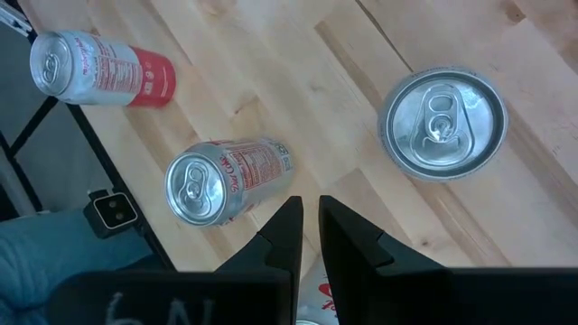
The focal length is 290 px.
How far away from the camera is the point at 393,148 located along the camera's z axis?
0.160m

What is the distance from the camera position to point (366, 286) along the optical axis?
6.1cm

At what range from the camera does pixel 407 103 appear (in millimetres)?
153

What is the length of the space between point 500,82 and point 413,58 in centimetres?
7.1

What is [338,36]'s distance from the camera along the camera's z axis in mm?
277

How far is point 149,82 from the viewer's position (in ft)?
1.014

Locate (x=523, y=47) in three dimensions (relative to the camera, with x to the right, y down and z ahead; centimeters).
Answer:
(18.4, -8.9, 22.7)

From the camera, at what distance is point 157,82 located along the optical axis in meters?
0.320

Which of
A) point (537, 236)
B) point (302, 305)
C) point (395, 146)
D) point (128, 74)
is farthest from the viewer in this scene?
point (128, 74)

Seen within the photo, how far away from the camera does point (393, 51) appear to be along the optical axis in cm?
26.1

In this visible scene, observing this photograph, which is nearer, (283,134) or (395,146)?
(395,146)

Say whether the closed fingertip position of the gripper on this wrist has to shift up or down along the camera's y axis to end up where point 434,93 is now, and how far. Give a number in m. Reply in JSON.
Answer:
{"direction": "up", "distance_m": 0.053}

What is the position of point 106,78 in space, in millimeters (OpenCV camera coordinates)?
(-164, -74, 264)

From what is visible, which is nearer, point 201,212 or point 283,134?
point 201,212

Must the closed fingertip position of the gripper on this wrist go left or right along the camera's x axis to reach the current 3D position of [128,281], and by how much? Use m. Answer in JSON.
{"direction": "left", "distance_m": 0.030}

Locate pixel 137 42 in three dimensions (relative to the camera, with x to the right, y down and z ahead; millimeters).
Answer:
(-188, -149, 366)

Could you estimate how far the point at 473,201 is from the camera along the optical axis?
0.251m

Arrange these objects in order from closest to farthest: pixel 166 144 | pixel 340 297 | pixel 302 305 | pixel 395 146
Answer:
pixel 340 297, pixel 395 146, pixel 302 305, pixel 166 144

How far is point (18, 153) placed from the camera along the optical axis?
76.16 inches

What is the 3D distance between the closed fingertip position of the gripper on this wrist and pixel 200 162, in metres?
0.121

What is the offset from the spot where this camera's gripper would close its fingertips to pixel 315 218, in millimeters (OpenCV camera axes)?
(19, 42, 197)

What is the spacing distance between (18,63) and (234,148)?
237.8cm

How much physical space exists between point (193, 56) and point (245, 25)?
7.3cm

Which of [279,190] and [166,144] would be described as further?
[166,144]

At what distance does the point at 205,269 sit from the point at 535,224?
13.46 inches

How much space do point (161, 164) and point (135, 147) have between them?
1.89 inches

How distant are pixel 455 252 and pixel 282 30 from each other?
0.268m
